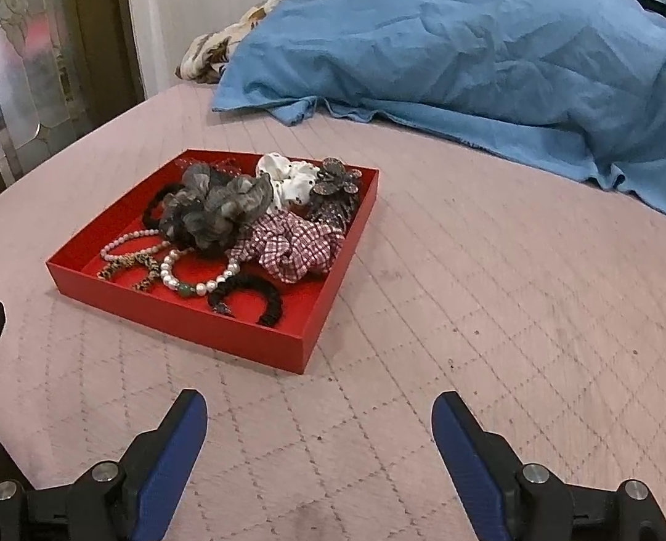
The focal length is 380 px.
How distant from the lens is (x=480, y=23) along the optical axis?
48.8cm

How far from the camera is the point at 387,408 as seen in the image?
21.0 cm

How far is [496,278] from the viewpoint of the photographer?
0.307 m

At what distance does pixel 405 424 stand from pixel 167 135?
59.0 centimetres

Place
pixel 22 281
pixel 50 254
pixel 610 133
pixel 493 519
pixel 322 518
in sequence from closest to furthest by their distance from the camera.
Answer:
pixel 493 519, pixel 322 518, pixel 22 281, pixel 50 254, pixel 610 133

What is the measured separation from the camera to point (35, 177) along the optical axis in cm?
51.3

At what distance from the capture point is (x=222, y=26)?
3.143 ft

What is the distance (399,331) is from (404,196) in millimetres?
195

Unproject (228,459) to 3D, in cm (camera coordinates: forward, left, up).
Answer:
(18.2, 5.6, -10.3)

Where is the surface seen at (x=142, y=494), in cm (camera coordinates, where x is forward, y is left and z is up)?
(6.1, 3.9, -4.6)

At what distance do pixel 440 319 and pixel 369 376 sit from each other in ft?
0.251

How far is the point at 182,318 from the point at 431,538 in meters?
0.197

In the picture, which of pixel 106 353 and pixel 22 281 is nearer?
pixel 106 353

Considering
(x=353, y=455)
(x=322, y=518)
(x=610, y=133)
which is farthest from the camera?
(x=610, y=133)

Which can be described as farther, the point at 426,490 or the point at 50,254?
the point at 50,254

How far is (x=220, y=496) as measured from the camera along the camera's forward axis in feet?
0.543

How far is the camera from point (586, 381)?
220 millimetres

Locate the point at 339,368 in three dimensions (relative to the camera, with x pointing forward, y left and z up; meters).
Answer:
(0.233, -0.004, -0.062)

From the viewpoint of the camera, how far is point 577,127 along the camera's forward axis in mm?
493

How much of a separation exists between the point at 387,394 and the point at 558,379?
0.126 meters

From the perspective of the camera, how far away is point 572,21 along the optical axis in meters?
0.416

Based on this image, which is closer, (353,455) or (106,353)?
(353,455)

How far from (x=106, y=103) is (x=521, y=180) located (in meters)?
1.204
